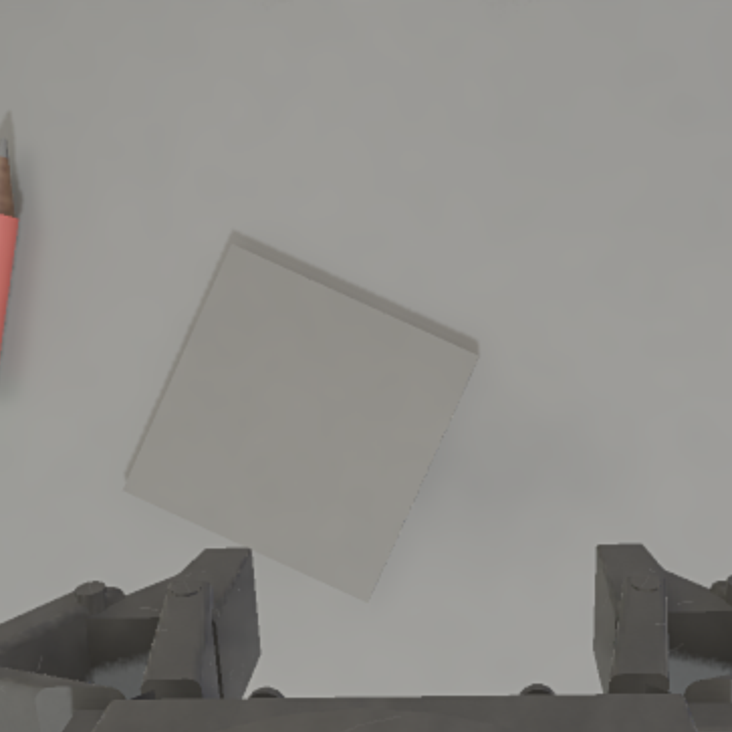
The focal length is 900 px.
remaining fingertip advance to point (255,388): 0.141 m
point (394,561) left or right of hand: left
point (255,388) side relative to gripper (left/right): left
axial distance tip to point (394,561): 0.128 m
